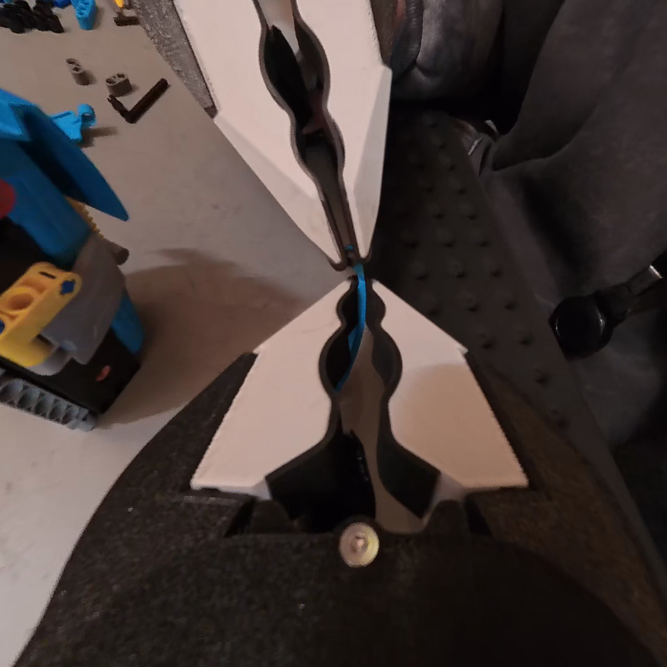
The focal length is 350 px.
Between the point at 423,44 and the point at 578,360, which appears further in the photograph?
the point at 423,44

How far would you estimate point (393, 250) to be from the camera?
0.631 feet

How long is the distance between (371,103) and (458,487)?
11.6 centimetres

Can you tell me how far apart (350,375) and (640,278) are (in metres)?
0.14

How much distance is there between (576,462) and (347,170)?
10.2 cm

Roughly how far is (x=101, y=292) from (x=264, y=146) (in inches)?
2.68

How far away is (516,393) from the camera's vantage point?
0.08 metres

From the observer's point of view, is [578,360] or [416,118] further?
[416,118]

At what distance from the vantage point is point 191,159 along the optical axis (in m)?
0.22

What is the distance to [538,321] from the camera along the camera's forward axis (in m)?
0.18

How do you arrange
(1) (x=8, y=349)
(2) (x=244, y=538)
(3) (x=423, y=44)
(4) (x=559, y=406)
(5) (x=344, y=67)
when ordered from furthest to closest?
(3) (x=423, y=44) > (4) (x=559, y=406) > (5) (x=344, y=67) > (1) (x=8, y=349) > (2) (x=244, y=538)

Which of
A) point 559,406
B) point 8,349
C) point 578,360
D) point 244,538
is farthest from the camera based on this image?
point 578,360

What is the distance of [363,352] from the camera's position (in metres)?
0.18

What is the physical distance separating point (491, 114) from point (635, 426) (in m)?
0.28

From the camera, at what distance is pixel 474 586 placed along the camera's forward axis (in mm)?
48

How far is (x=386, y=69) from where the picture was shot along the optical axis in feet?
0.37

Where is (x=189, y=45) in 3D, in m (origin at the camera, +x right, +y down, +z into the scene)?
(-0.046, -0.095, 0.116)

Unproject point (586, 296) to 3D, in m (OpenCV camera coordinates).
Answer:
(0.135, -0.020, 0.173)

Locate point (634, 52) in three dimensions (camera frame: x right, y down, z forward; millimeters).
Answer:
(144, -134, 148)

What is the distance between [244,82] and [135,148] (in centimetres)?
13.8

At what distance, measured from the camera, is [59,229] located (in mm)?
94

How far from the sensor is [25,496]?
14.0cm
